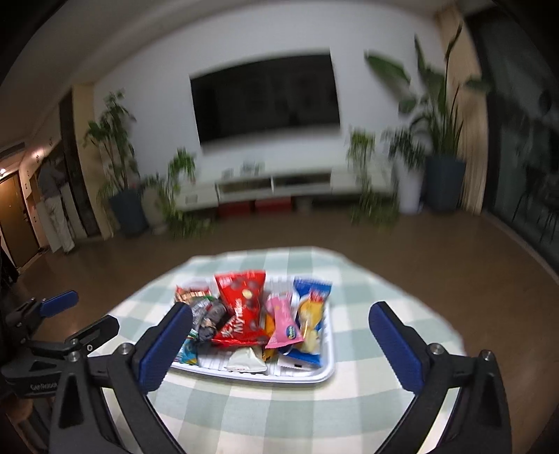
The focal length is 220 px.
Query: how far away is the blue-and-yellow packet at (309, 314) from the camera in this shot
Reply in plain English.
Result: From the lens, the blue-and-yellow packet at (309, 314) is about 26.2 cm away.
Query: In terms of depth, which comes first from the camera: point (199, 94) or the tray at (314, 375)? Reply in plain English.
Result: Of point (199, 94) and the tray at (314, 375), nearest the camera position is the tray at (314, 375).
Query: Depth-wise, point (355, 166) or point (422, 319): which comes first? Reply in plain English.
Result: Measured from the camera, the closer of point (355, 166) and point (422, 319) is point (422, 319).
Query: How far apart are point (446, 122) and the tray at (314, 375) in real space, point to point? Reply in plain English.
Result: Straight-line distance, point (446, 122) to the tray at (314, 375): 205.0 cm.
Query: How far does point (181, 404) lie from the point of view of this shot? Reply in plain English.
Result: The camera sees point (181, 404) at a depth of 18.6 cm.
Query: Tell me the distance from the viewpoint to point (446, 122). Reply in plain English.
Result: The camera is separated from point (446, 122) by 119.0 cm.
